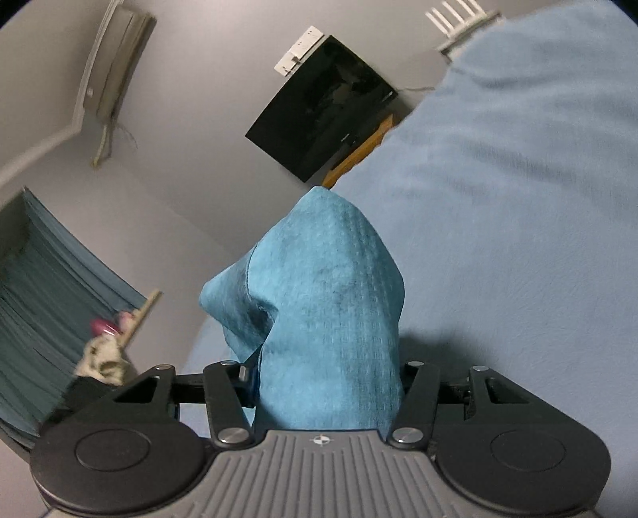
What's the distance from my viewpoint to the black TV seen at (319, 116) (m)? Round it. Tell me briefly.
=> 1.5 metres from the camera.
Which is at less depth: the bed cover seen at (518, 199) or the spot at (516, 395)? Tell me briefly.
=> The spot at (516, 395), I think.
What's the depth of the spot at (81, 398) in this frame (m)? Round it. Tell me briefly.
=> The spot at (81, 398) sits about 1.2 metres away.
